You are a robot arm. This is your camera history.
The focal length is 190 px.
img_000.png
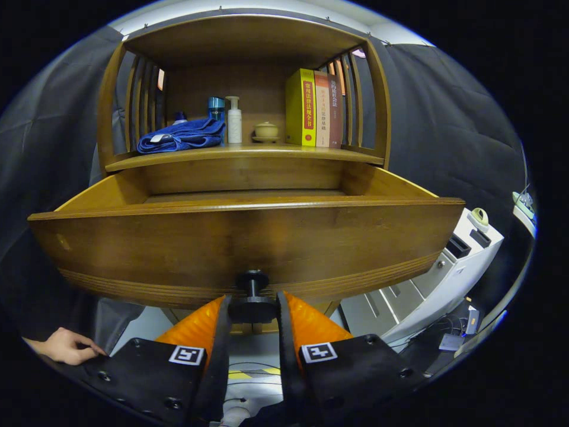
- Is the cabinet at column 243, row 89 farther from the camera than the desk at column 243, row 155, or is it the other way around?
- the cabinet
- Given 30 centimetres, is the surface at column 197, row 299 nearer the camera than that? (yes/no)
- yes
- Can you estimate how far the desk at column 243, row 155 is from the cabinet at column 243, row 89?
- 48.0 centimetres
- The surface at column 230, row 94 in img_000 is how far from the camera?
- 54.5 centimetres
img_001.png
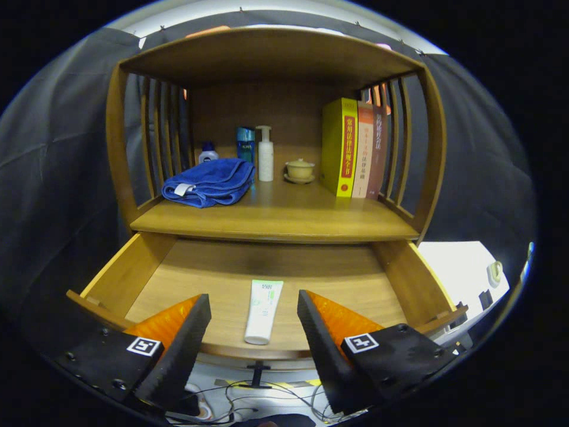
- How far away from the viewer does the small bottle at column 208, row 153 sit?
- 53.9 centimetres
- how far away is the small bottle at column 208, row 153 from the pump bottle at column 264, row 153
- 17.5 centimetres
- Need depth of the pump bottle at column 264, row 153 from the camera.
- 54.1 centimetres
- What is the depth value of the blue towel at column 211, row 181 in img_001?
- 37.4 centimetres
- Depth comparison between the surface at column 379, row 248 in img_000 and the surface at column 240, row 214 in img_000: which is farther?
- the surface at column 379, row 248 in img_000
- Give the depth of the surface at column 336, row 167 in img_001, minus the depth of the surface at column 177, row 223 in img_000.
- 34.6 centimetres
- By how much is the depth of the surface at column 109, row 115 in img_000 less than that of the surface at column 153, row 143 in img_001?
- 15.7 centimetres
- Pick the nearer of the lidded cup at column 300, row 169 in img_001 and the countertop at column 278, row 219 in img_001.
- the countertop
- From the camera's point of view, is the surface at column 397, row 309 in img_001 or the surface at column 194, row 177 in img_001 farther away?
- the surface at column 194, row 177 in img_001
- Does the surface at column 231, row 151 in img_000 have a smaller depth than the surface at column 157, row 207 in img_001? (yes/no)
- yes
